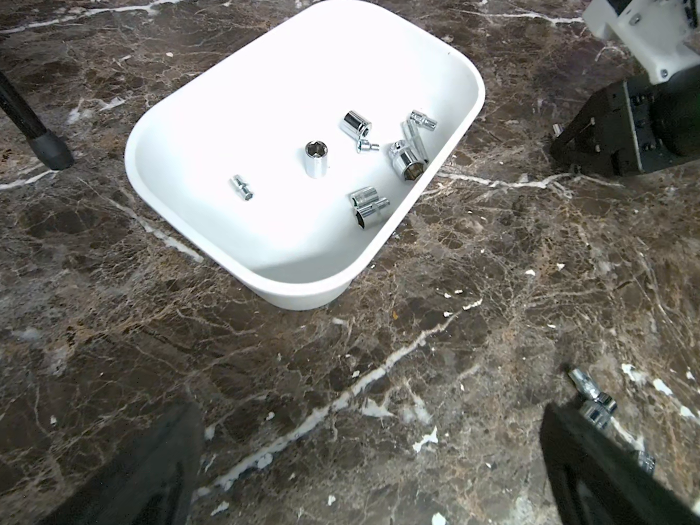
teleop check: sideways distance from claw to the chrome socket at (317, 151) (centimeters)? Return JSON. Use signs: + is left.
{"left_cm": 4.8}

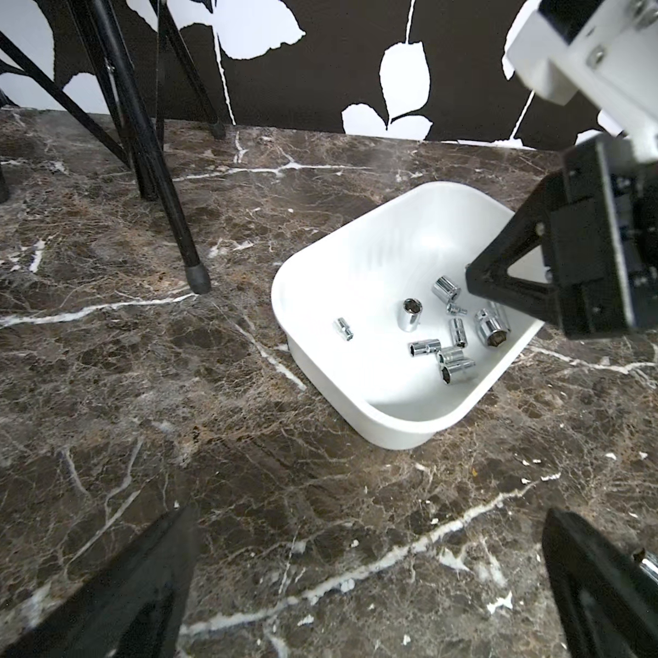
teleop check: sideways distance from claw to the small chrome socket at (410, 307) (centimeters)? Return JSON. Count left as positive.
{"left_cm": -3.3}

